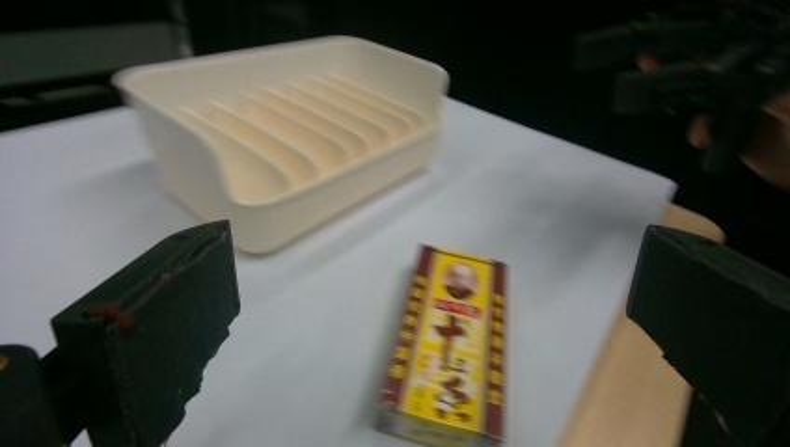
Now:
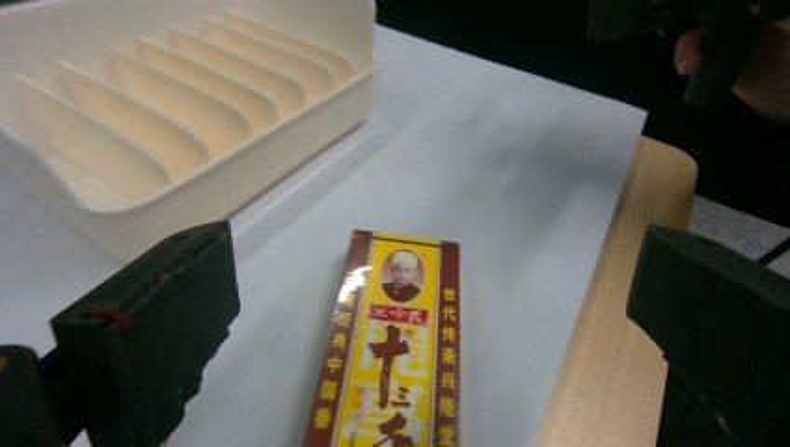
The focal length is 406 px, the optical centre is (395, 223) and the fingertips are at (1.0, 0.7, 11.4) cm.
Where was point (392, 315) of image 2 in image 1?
[452, 308]
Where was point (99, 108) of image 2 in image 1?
[235, 131]
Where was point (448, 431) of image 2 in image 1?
[495, 393]
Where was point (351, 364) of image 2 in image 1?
[419, 337]
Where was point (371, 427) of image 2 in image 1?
[435, 382]
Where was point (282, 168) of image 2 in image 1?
[364, 193]
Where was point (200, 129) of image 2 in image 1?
[310, 153]
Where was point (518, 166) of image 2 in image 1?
[556, 213]
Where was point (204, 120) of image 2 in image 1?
[311, 148]
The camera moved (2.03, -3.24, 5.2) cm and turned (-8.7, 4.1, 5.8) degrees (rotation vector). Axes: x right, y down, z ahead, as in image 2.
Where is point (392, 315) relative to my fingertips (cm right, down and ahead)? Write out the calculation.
In image 1: (452, 308)
Lens distortion: small
With the camera's turn undone = (452, 308) rotated by (8.7, -4.1, -5.8) degrees = (427, 240)
Parallax in y = 240 - 315 = -75 px
Pixels from centre = 240 - 223 = 17 px
Depth = (focal length · move down - pixels from centre · move ahead) / parallax = (406 · (-3.24) - 17 · 5.2) / (-75) = (-1315.44 - 88.4) / (-75) = -1403.84 / (-75) = 18.7 cm
Right of the camera = (x - centre x) · depth / focal length = (392 - 395) · 18.7 / 406 = -0.1 cm
Down from the camera = (y - centre y) · depth / focal length = (315 - 223) · 18.7 / 406 = 4.2 cm
Offset = (right, down, depth) - fingertips = (-0.1, 4.2, 18.7) - (1.0, 0.7, 11.4) = (-1.1, 3.5, 7.3) cm
If I closed now, would that point be between the fingertips? no
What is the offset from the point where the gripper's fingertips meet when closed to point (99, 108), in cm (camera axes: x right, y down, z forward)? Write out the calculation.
In image 1: (235, 131)
Lens distortion: small
With the camera's turn undone = (235, 131) rotated by (8.7, -4.1, -5.8) degrees = (180, 79)
Parallax in x = 180 - 99 = 81 px
Pixels from centre = 180 - 395 = -215 px
Depth = (focal length · move right - pixels from centre · move ahead) / parallax = (406 · 2.03 - (-215) · 5.2) / 81 = (824.18 - (-1118)) / 81 = 1942.18 / 81 = 24.0 cm
Right of the camera ≈ -17.7 cm
Down from the camera ≈ -6.9 cm
Offset = (right, down, depth) - fingertips = (-17.7, -6.9, 24.0) - (1.0, 0.7, 11.4) = (-18.7, -7.6, 12.6) cm
If I closed now, would that point be between the fingertips? no
